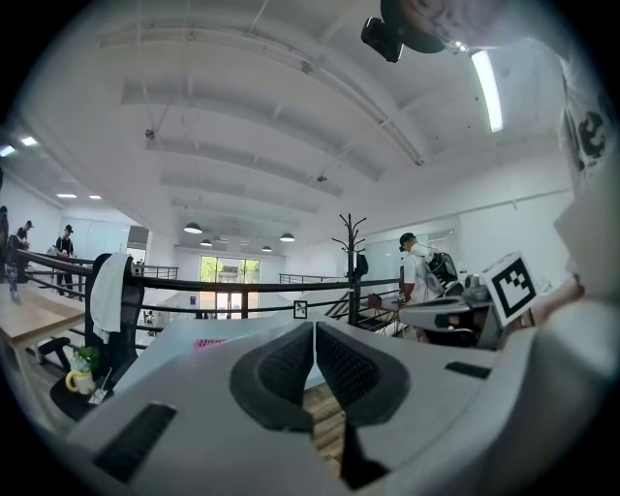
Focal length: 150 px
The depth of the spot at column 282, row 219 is 246.8 inches.
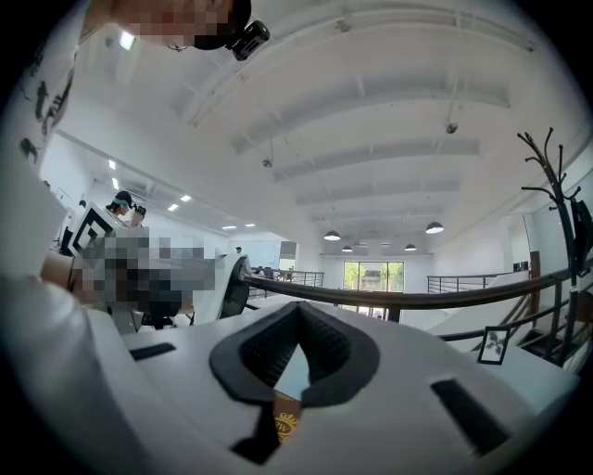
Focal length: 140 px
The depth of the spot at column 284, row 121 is 90.5 inches.
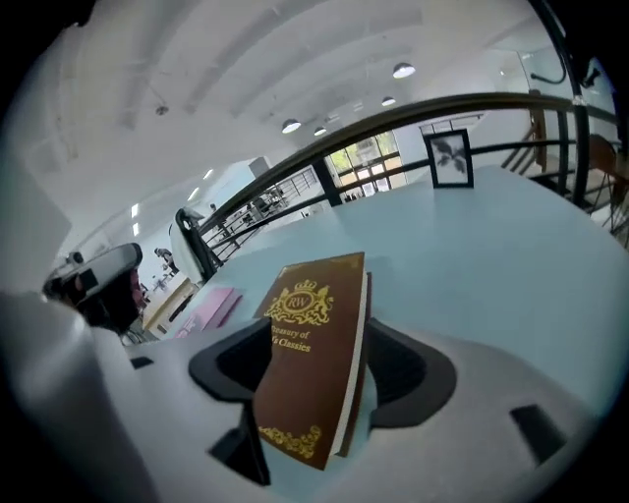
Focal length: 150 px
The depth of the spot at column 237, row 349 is 2.1 inches.
